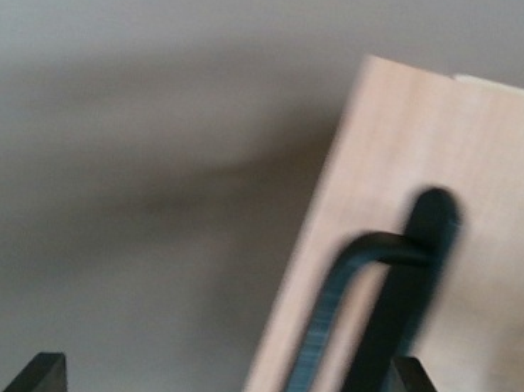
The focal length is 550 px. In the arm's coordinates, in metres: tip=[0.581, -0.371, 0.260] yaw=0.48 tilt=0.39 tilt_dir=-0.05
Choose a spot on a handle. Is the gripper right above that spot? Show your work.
Handle: pixel (375, 351)
Where the gripper would land: (123, 111)
Offset right in the picture ≈ 0.066 m
Offset up in the picture ≈ -0.040 m
Picture right, in the arm's axes = (cos(yaw), sin(yaw)) = (cos(0.48), sin(0.48)) = (0.887, 0.462)
Picture up, in the arm's axes = (-sin(yaw), cos(yaw)) = (-0.462, 0.887)
Move = offset right × picture right + offset up × picture up = 0.066 × (0.887, 0.462) + (-0.040) × (-0.462, 0.887) = (0.077, -0.005) m
Target = tip + move = (0.581, -0.371) + (0.077, -0.005) = (0.658, -0.376) m
Length of the move = √(0.077² + (-0.005)²) = 0.077 m
Lined up (within 0.02 m)? 0.077 ≥ 0.02, so no
